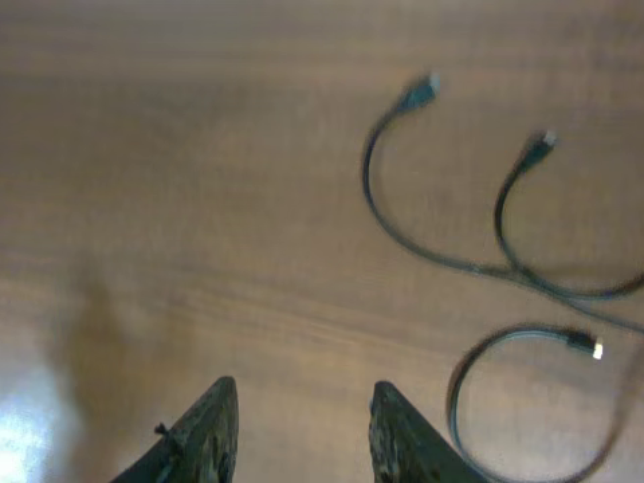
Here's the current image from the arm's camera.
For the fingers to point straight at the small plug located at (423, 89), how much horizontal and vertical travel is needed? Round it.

right 5 in, up 1 in

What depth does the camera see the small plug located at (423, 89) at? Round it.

18 in

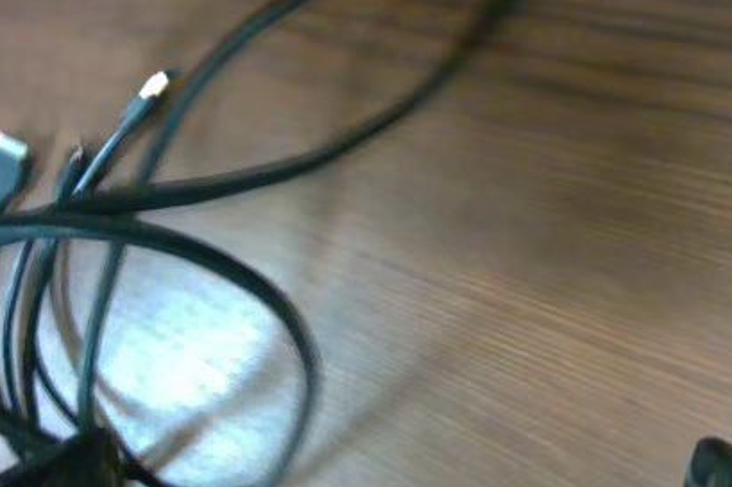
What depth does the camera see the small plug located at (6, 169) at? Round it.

12 in

